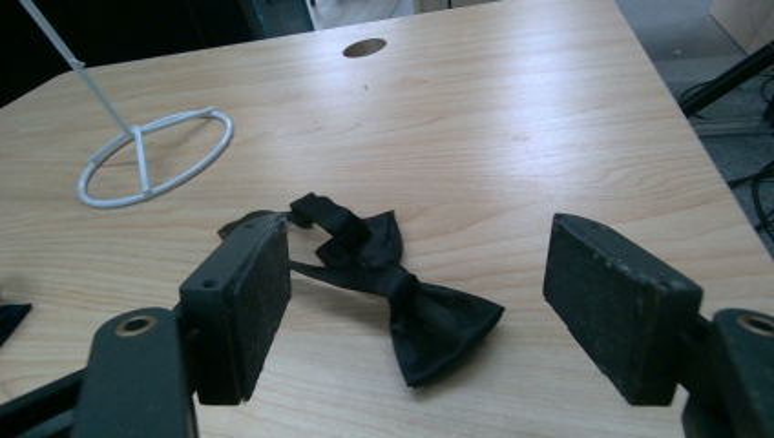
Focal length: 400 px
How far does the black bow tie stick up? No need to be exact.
3 cm.
